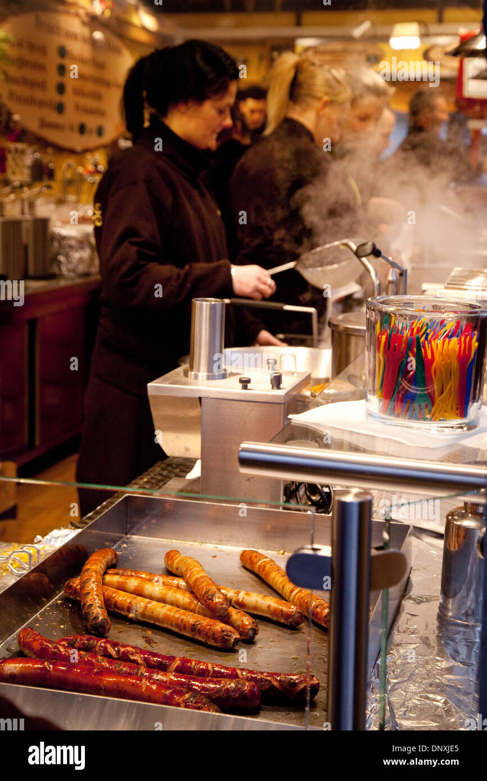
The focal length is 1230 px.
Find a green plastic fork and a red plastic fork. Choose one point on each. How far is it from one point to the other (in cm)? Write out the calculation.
Green plastic fork: pixel (421, 387), depth ≈ 111.7 cm
Red plastic fork: pixel (463, 370), depth ≈ 111.8 cm
Gap in the image plane ≈ 4.1 cm
Depth gap = 111.8 - 111.7 = 0.1 cm
Total distance = sqrt(gap in the image plane^2 + depth gap^2) = sqrt(4.1^2 + 0.1^2) = 4.1 cm
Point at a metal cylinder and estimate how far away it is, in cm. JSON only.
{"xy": [348, 610], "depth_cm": 95.3}
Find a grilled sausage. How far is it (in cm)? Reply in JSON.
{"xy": [202, 670], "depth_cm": 113.8}
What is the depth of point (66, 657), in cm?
115.0
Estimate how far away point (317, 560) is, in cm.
95.1
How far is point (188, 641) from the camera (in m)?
1.216
